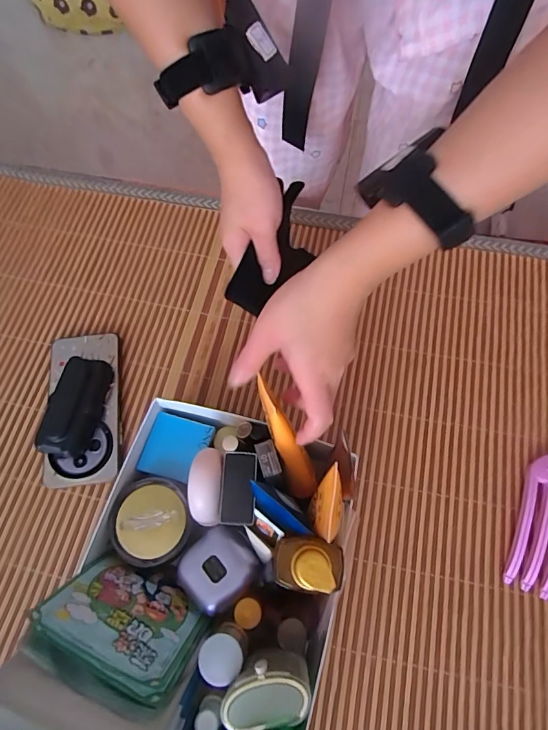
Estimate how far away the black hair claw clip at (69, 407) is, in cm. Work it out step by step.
Edges: (92, 359), (58, 457)
Physical span ≈ 11.3 cm
Span in pixels = √((92 − 58)² + (457 − 359)²) = 104 px
Focal length ≈ 420 px
Distance = focal length × physical span / span in pixels = 420 × 11.3 / 104 = 45.6 cm
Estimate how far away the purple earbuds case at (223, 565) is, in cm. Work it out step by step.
Edges: (188, 597), (248, 540)
Physical span ≈ 7.1 cm
Span in pixels = √((248 − 188)² + (597 − 540)²) = 83 px
Distance = focal length × physical span / span in pixels = 420 × 7.1 / 83 = 35.9 cm
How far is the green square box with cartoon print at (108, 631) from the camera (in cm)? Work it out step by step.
Edges: (38, 604), (174, 689)
Physical span ≈ 12.6 cm
Span in pixels = √((174 − 38)² + (689 − 604)²) = 160 px
Distance = focal length × physical span / span in pixels = 420 × 12.6 / 160 = 33.1 cm
